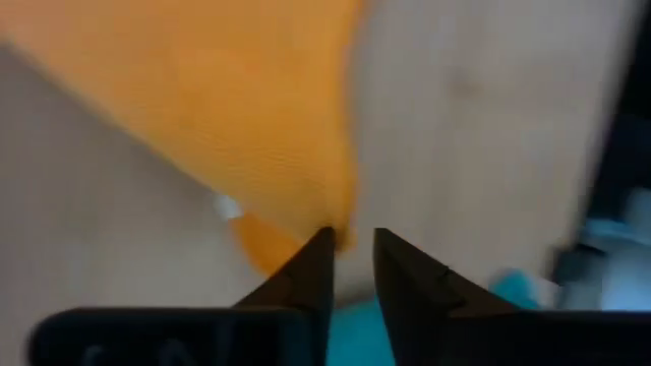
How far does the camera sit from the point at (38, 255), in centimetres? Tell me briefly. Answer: About 10.4 cm from the camera.
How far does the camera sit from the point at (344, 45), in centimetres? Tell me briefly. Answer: About 13.2 cm from the camera.
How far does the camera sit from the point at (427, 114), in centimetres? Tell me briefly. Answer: About 16.0 cm from the camera.
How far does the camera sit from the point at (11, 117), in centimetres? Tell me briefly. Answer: About 9.4 cm from the camera.
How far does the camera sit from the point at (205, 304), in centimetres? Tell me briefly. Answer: About 13.3 cm from the camera.
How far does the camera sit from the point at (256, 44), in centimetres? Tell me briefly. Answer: About 11.6 cm from the camera.
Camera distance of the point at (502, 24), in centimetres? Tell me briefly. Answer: About 16.8 cm.
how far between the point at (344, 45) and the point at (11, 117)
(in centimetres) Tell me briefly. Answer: I'd say 11.1 cm.
